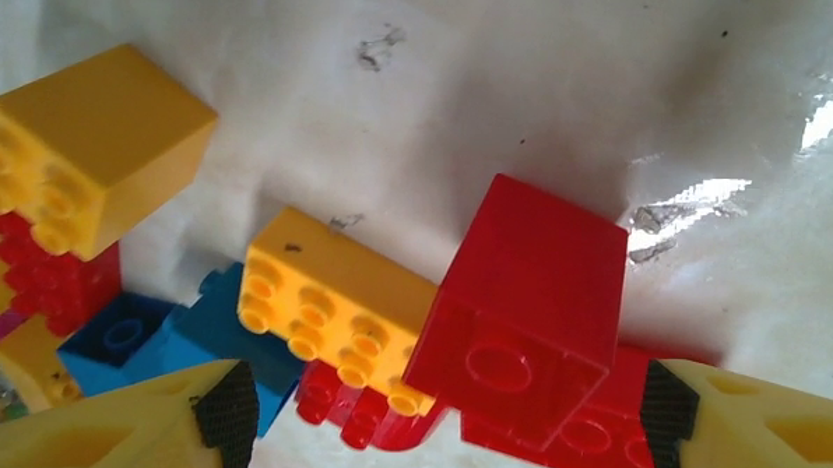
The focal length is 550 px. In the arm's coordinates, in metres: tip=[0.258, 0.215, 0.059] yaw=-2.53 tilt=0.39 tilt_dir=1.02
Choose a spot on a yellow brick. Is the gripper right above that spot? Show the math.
Yellow brick: pixel (336, 306)
Going straight down, the gripper lands at: (468, 347)
Gap right in the picture ≈ -0.043 m
Gap up in the picture ≈ -0.027 m, ignoring height (the point only appears above the landing spot because of the viewpoint)
Picture right, in the arm's axes = (cos(yaw), sin(yaw)) = (cos(-2.53), sin(-2.53)) = (-0.819, -0.574)
Picture up, in the arm's axes = (-sin(yaw), cos(yaw)) = (0.574, -0.819)
Move = gap right * picture right + gap up * picture up = -0.043 * (-0.819, -0.574) + (-0.027) * (0.574, -0.819) = (0.020, 0.047) m
Goal = tip + move = (0.258, 0.215) + (0.020, 0.047) = (0.278, 0.262) m
Length of the move = sqrt(0.020^2 + 0.047^2) = 0.051 m
Lined up (within 0.02 m)? 0.051 >= 0.02, so no
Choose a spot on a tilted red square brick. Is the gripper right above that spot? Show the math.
Tilted red square brick: pixel (538, 306)
Going straight down, the gripper lands at: (468, 347)
Gap right in the picture ≈ 0.011 m
Gap up in the picture ≈ 0.009 m
Picture right, in the arm's axes = (cos(yaw), sin(yaw)) = (cos(-2.53), sin(-2.53)) = (-0.819, -0.574)
Picture up, in the arm's axes = (-sin(yaw), cos(yaw)) = (0.574, -0.819)
Move = gap right * picture right + gap up * picture up = 0.011 * (-0.819, -0.574) + 0.009 * (0.574, -0.819) = (-0.004, -0.014) m
Goal = tip + move = (0.258, 0.215) + (-0.004, -0.014) = (0.254, 0.201) m
Length of the move = sqrt((-0.004)^2 + (-0.014)^2) = 0.015 m
Lined up (within 0.02 m)? 0.015 < 0.02, so yes
